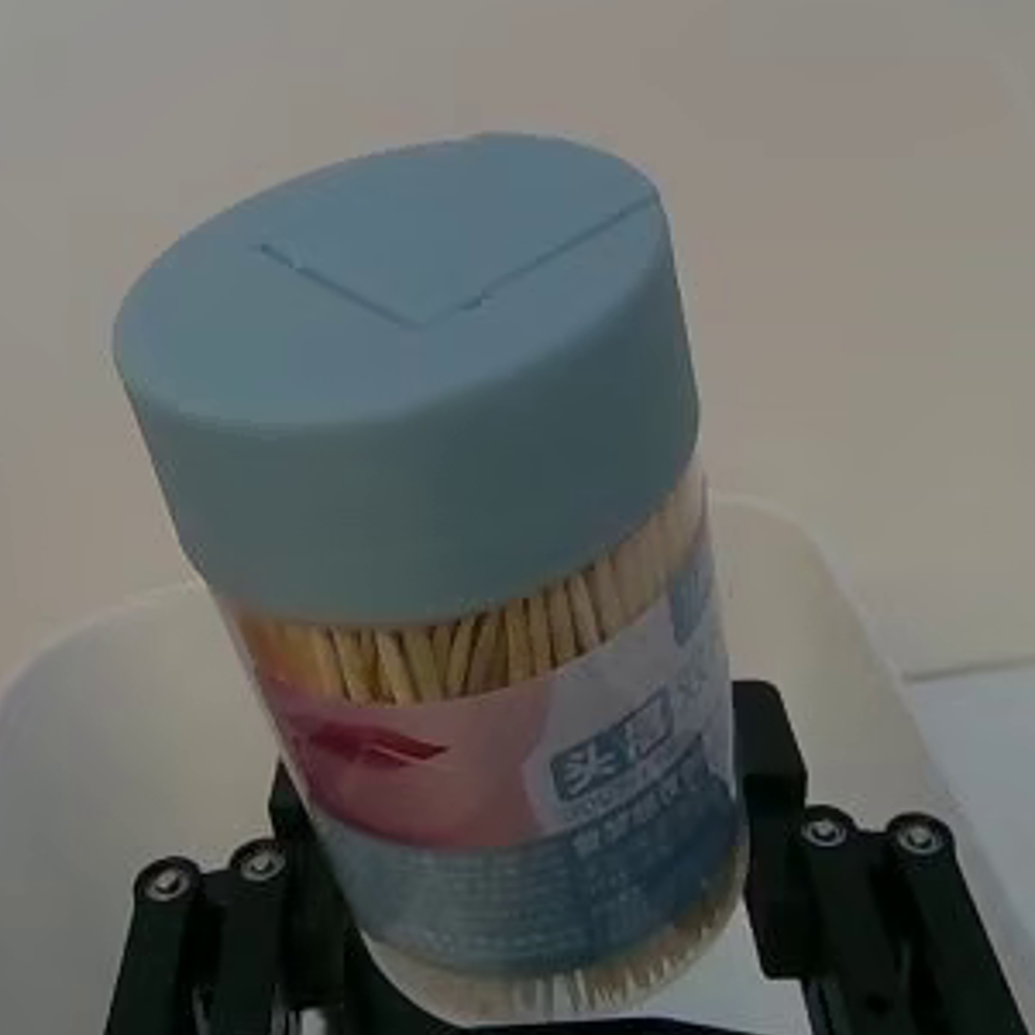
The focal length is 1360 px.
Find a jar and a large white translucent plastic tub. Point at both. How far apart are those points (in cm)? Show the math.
Jar: pixel (407, 373), depth ≈ 9.3 cm
Large white translucent plastic tub: pixel (122, 754), depth ≈ 33.7 cm
Gap in the image plane ≈ 13.6 cm
Depth gap = 33.7 − 9.3 = 24.4 cm
Total distance = √(gap in the image plane² + depth gap²) = √(13.6² + 24.4²) = 27.9 cm
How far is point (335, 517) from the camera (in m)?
0.094
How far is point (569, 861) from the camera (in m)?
0.114
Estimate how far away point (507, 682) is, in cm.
10.2
